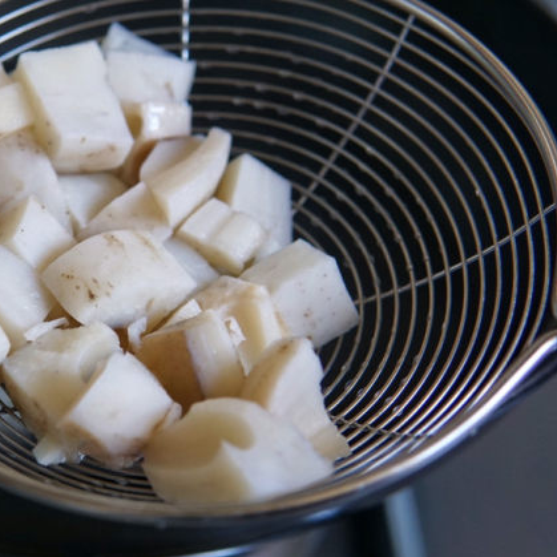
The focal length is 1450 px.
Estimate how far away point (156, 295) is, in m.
0.367
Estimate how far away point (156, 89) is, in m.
0.416
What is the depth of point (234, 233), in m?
0.386
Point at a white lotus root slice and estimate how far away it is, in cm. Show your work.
Pixel: (229, 456)
Edge pixels: (142, 460), (325, 459)
Size in pixels = sqrt((325 - 142)^2 + (460 - 459)^2) = 183 px
Physical size: about 4.0 cm
Depth = focal length * physical size / size in pixels = 1450 * 4.0 / 183 = 31.7 cm
